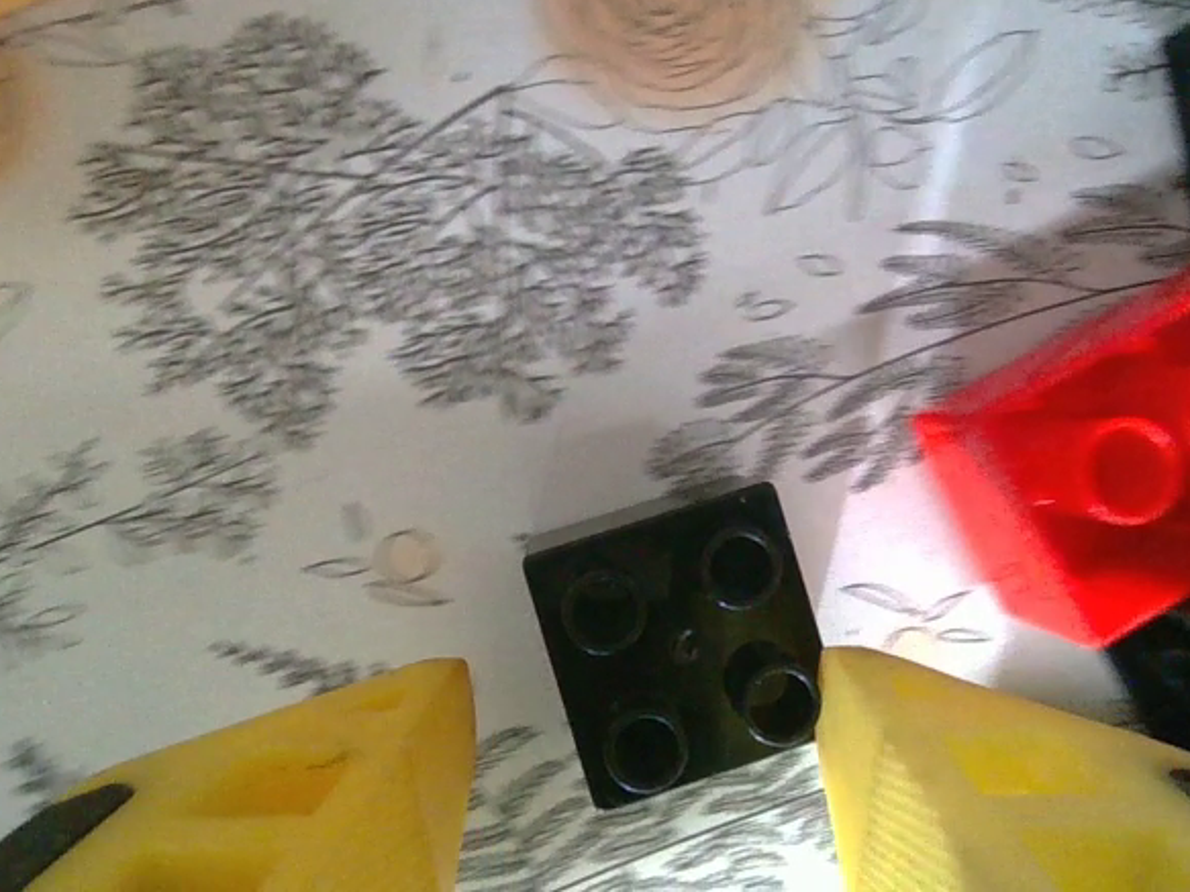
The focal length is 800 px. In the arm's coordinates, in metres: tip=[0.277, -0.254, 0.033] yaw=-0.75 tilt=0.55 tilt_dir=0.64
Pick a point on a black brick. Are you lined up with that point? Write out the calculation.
Black brick: at (674, 672)
Where the gripper would land: (644, 694)
Offset right in the image ≈ 0.003 m
Offset up in the image ≈ 0.003 m
Image right, in the arm's axes = (cos(yaw), sin(yaw)) = (cos(-0.75), sin(-0.75)) = (0.732, -0.682)
Image up, in the arm's axes = (-sin(yaw), cos(yaw)) = (0.682, 0.732)
Move = offset right · image right + offset up · image up = 0.003 · (0.732, -0.682) + 0.003 · (0.682, 0.732) = (0.004, 0.000) m
Target = tip + move = (0.277, -0.254) + (0.004, 0.000) = (0.281, -0.254) m
Length of the move = √(0.004² + 0.000²) = 0.004 m
Lined up (within 0.02 m)? 0.004 < 0.02, so yes
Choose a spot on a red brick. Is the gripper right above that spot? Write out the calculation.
Red brick: at (1123, 474)
Where the gripper would land: (644, 694)
Offset right in the image ≈ 0.059 m
Offset up in the image ≈ 0.025 m
Image right, in the arm's axes = (cos(yaw), sin(yaw)) = (cos(-0.75), sin(-0.75)) = (0.732, -0.682)
Image up, in the arm's axes = (-sin(yaw), cos(yaw)) = (0.682, 0.732)
Move = offset right · image right + offset up · image up = 0.059 · (0.732, -0.682) + 0.025 · (0.682, 0.732) = (0.060, -0.022) m
Target = tip + move = (0.277, -0.254) + (0.060, -0.022) = (0.337, -0.276) m
Length of the move = √(0.060² + (-0.022)²) = 0.064 m
Lined up (within 0.02 m)? 0.064 ≥ 0.02, so no
